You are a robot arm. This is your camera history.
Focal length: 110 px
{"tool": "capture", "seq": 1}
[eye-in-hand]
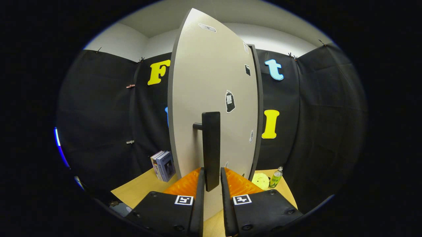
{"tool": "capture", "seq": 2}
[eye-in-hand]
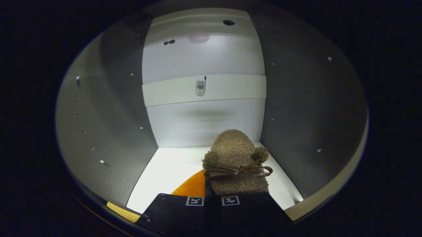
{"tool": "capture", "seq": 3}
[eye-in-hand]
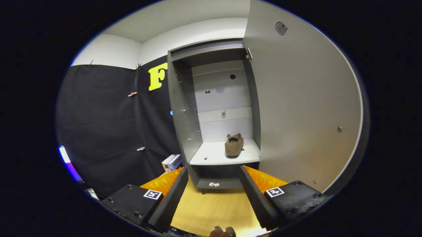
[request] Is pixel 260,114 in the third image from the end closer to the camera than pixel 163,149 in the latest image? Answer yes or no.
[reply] Yes.
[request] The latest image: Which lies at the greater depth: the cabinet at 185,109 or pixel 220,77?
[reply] Pixel 220,77.
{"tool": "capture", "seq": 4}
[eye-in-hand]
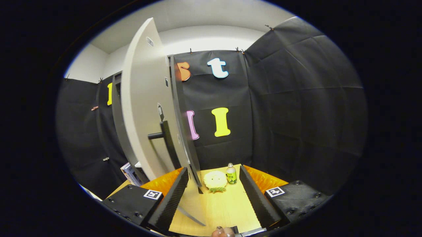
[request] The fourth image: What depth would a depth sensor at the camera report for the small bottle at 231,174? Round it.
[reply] Around 56 cm.
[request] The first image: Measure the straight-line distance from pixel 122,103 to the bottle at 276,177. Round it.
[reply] Around 144 cm.
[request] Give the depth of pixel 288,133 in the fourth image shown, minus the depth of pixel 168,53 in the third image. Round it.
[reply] 25 cm.
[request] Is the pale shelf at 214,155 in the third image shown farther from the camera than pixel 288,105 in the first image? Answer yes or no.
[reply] No.
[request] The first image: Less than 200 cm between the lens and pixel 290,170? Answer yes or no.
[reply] Yes.
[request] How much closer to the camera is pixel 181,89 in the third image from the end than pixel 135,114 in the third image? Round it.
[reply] 66 cm.
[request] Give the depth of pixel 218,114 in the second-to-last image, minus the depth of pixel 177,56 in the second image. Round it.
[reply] 47 cm.
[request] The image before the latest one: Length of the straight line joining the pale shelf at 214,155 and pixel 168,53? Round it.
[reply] Around 61 cm.
